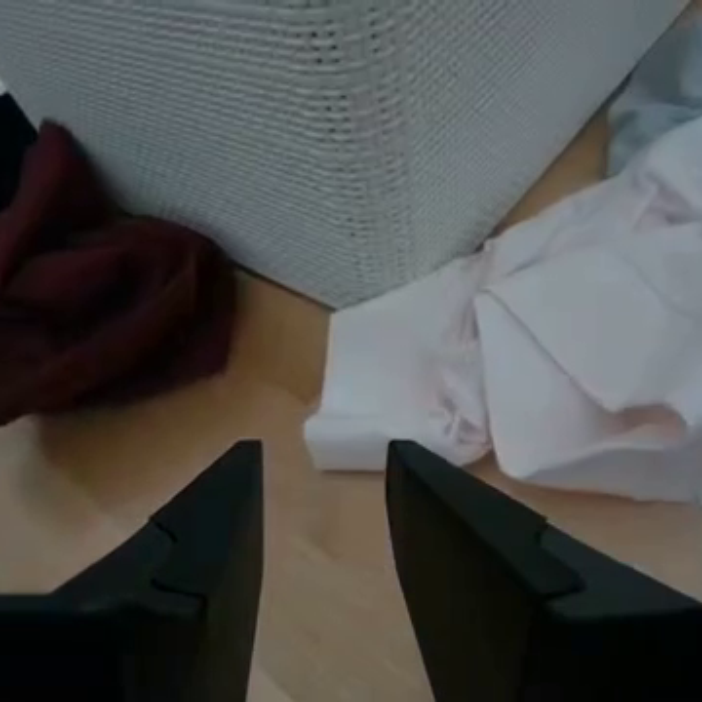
Nudging the large white garment at x=617, y=348 so it sits nearer the image's vertical centre line means moving it which way, right or left?
Answer: Left.
Mirror this picture across its vertical midline: is the large white garment at x=617, y=348 now right or left of centre?
Answer: Left.
